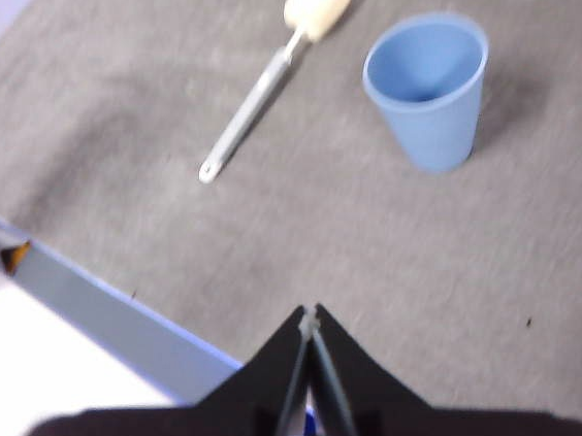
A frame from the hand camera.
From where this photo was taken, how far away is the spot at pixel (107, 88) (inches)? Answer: 24.5 in.
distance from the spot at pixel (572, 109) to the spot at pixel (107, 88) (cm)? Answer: 53.6 cm.
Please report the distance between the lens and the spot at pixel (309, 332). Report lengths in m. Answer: 0.108 m.
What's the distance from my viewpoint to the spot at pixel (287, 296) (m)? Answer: 0.400 m.
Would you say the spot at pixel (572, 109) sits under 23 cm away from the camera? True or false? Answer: False.
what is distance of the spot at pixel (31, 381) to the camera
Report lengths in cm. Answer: 46.0 cm.
